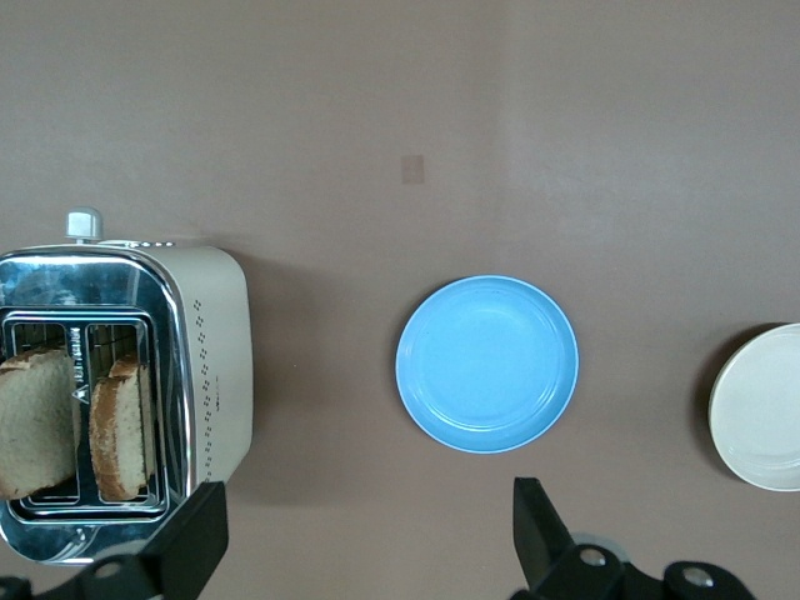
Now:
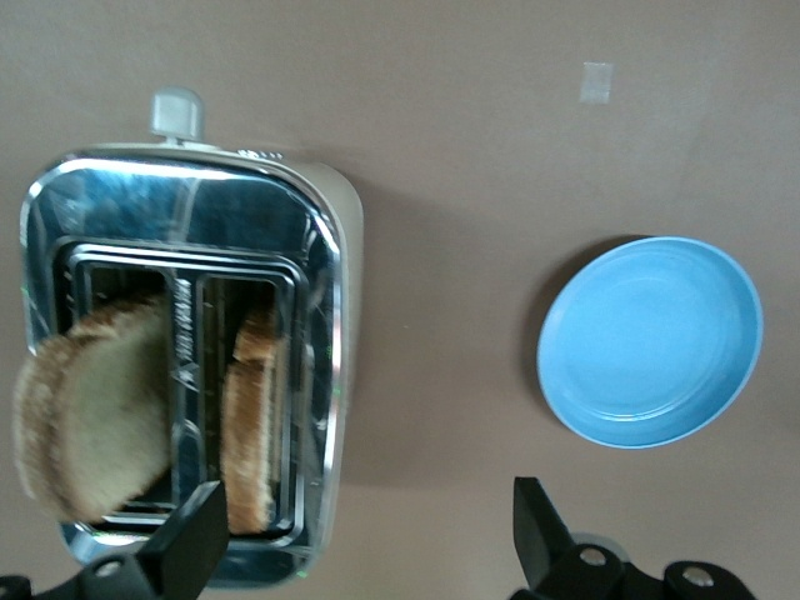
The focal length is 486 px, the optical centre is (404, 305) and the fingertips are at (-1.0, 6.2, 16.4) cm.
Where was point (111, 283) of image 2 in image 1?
[37, 337]
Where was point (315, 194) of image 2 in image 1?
[159, 266]
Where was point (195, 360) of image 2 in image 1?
[86, 382]
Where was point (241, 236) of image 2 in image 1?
[110, 296]
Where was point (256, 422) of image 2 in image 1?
[112, 413]
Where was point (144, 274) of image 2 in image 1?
[53, 328]
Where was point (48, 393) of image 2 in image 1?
out of view
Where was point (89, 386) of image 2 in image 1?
[8, 401]
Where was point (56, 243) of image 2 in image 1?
out of view
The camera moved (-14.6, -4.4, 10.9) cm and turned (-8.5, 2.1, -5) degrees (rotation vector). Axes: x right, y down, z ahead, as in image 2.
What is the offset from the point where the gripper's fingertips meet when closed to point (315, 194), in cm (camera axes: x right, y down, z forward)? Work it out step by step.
Same point in image 1: (159, 266)
Lens distortion: small
With the camera's turn undone = (159, 266) rotated by (8.5, -2.1, 5) degrees = (137, 167)
Disparity in x = 137 - 315 = -178 px
Pixels from centre = 137 - 404 = -267 px
Depth = (focal length * move right - pixels from centre * move ahead) / disparity = (486 * (-14.6) - (-267) * 10.9) / (-178) = (-7095.6 - (-2910.3)) / (-178) = -4185.3 / (-178) = 23.5 cm
Right of the camera = (x - centre x) * depth / focal length = (315 - 404) * 23.5 / 486 = -4.3 cm
Down from the camera = (y - centre y) * depth / focal length = (194 - 305) * 23.5 / 486 = -5.4 cm
From the fingertips = (right, down, depth) - fingertips = (-4.3, -5.4, 23.5) - (-1.0, 6.2, 16.4) = (-3.3, -11.6, 7.1) cm
Between the fingers? no
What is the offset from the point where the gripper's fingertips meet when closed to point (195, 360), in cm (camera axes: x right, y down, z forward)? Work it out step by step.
Same point in image 1: (86, 382)
Lens distortion: small
With the camera's turn undone = (86, 382) rotated by (8.5, -2.1, 5) degrees = (60, 281)
Disparity in x = 60 - 195 = -135 px
Pixels from centre = 60 - 404 = -344 px
Depth = (focal length * move right - pixels from centre * move ahead) / disparity = (486 * (-14.6) - (-344) * 10.9) / (-135) = (-7095.6 - (-3749.6)) / (-135) = -3346 / (-135) = 24.8 cm
Right of the camera = (x - centre x) * depth / focal length = (195 - 404) * 24.8 / 486 = -10.7 cm
Down from the camera = (y - centre y) * depth / focal length = (360 - 305) * 24.8 / 486 = 2.8 cm
From the fingertips = (right, down, depth) - fingertips = (-10.7, 2.8, 24.8) - (-1.0, 6.2, 16.4) = (-9.7, -3.4, 8.4) cm
Between the fingers? no
